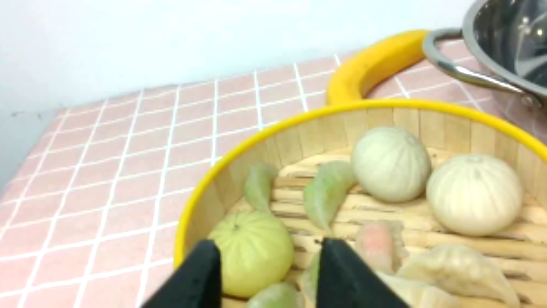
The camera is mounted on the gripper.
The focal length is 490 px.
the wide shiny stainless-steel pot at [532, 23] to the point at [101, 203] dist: 0.411 m
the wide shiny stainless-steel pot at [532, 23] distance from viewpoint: 0.445 m
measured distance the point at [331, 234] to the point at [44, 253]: 0.225 m
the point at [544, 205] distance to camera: 0.287 m
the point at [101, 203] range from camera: 0.413 m
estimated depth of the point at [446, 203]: 0.275 m
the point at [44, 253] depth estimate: 0.375 m
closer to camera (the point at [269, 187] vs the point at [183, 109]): the point at [269, 187]
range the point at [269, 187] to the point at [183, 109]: 0.211 m
